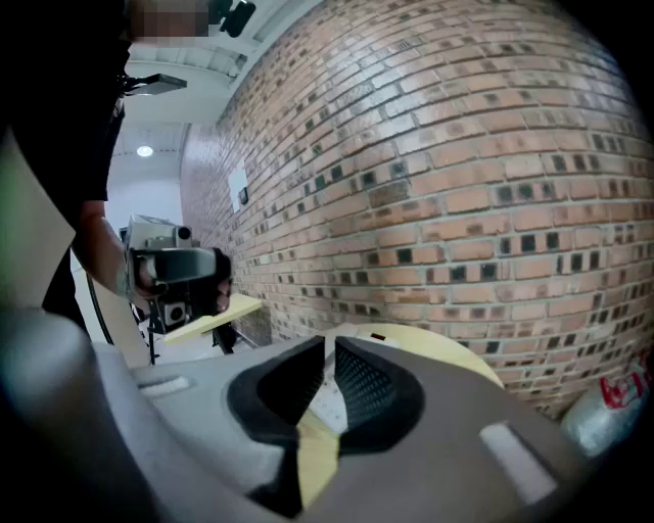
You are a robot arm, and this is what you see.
From the camera, how far is the spot at (197, 219), in m? Round it. -> about 2.09 m
Check: the spot at (375, 138) nearer than 0.7 m to camera? -> yes
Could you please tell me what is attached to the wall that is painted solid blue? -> The wall is unpainted-looking reddish-tan brick, with a pale panel on it.
which is nearer, the spot at (454, 201) or the point near (325, 400) -> the point near (325, 400)
Can you tell if the spot at (330, 295) is closer to the camera than the spot at (386, 159)? -> no
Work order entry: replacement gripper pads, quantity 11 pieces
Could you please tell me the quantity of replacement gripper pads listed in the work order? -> The work order lists 11 pieces.
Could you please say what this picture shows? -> It shows a fisheye view past dark gripper jaws toward a brick wall, with a person in dark clothing holding a device on the left.
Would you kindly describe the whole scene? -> A wide-angle camera looks out over a grey gripper body with black, textured jaws, with pale yellow surfaces visible beyond it. A large brick wall with scattered dark bricks fills much of the view. On the left, a person in dark clothing holds a grey and black device, and a clear plastic-looking item with some red on it sits at the lower right.
